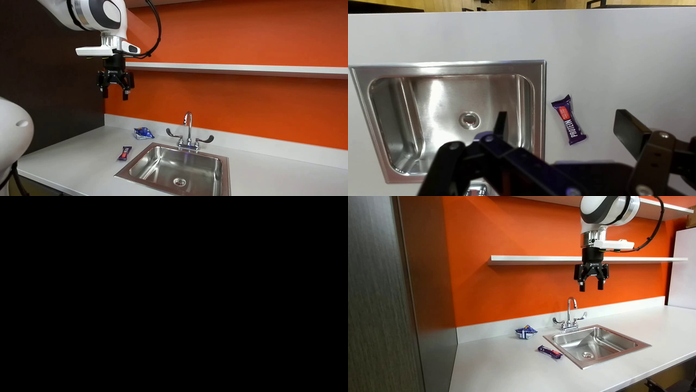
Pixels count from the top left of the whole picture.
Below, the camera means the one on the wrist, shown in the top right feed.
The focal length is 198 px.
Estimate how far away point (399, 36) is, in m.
0.47
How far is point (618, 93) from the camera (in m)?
0.51
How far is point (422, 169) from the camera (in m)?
0.62
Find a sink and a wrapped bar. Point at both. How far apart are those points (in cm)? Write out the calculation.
Sink: pixel (539, 109), depth: about 52.7 cm
Wrapped bar: pixel (569, 120), depth: about 51.1 cm
Gap across the image: about 7.9 cm
Depth gap = 52.7 - 51.1 = 1.6 cm
Straight-line distance = sqrt(gap across the image^2 + depth gap^2) = sqrt(7.9^2 + 1.6^2) = 8.1 cm
